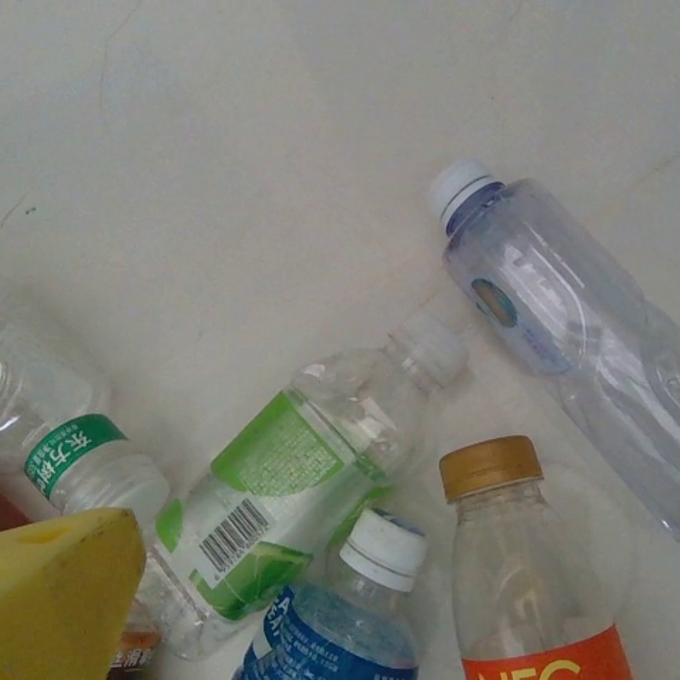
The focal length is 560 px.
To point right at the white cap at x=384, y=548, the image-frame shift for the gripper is down.
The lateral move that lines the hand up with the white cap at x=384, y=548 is 1.1 cm to the left.
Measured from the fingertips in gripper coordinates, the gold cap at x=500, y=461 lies 3.3 cm to the right, 6.5 cm down and 10.1 cm forward.
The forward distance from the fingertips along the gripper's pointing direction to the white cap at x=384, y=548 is 8.0 cm.
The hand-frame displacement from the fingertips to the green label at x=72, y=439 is 14.7 cm to the left, 7.3 cm down and 12.3 cm forward.
